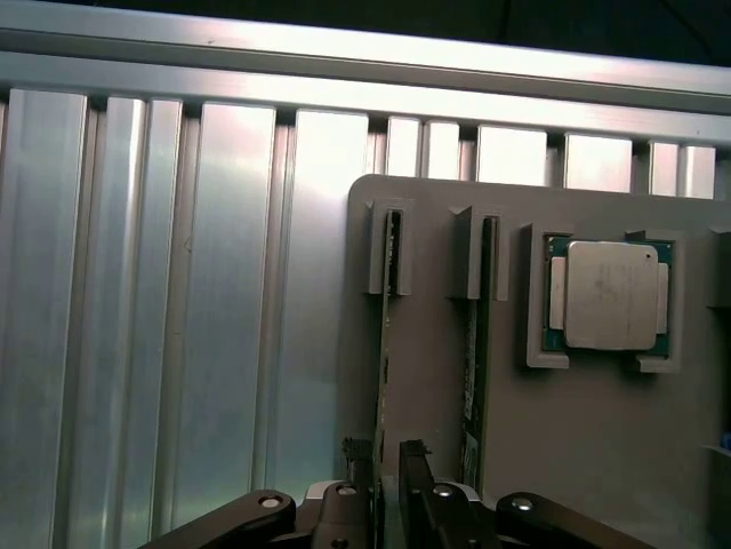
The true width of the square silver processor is 3.8 centimetres.
